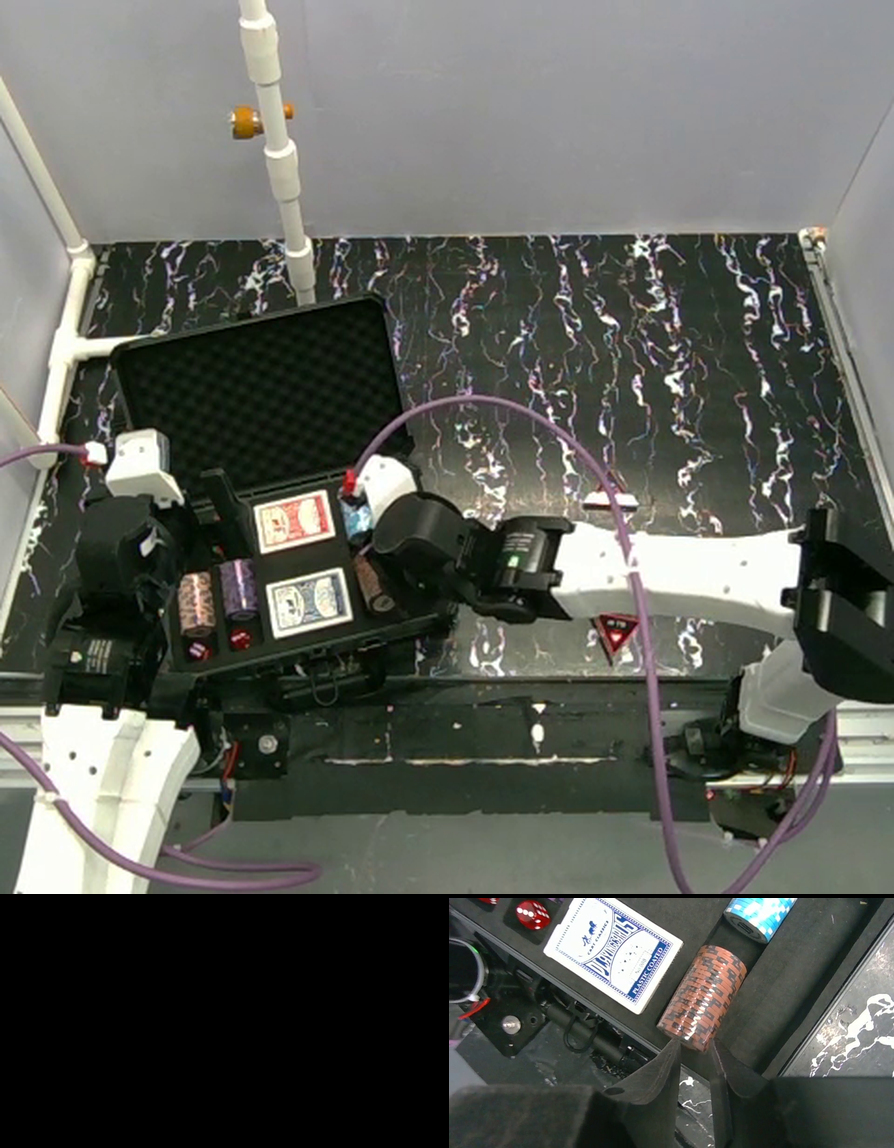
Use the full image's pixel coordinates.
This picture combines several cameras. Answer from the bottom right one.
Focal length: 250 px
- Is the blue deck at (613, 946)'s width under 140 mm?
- Yes.
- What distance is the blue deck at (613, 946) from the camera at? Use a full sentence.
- From the look of it, the blue deck at (613, 946) is 192 mm from the camera.
